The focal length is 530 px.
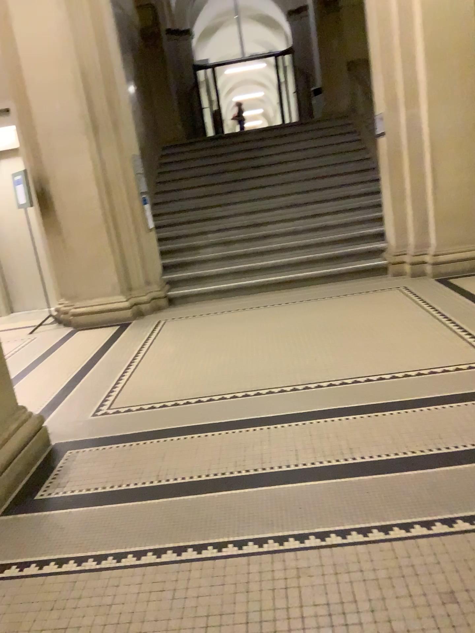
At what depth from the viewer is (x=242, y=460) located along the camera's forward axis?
2.66 metres

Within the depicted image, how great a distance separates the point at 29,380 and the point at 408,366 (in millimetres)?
2986

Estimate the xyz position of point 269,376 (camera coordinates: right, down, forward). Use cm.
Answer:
(23, 47, 371)

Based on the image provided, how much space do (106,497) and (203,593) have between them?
2.72 feet

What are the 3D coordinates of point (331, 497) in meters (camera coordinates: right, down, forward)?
(0.40, 0.80, 2.24)

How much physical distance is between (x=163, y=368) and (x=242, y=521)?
2.13 metres

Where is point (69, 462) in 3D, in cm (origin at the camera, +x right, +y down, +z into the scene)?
(-92, 84, 291)

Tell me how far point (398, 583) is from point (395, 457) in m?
0.79

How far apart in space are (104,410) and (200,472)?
118 cm

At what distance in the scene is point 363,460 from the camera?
2482 mm

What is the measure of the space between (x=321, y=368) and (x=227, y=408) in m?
0.80

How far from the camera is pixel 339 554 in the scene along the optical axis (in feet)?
6.22

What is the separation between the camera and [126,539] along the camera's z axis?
2162 mm

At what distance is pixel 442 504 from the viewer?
6.84 ft

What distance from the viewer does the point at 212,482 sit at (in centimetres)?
249

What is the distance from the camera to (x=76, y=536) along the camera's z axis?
222 cm

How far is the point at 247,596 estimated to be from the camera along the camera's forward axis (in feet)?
5.84

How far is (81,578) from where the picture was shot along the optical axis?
196 centimetres
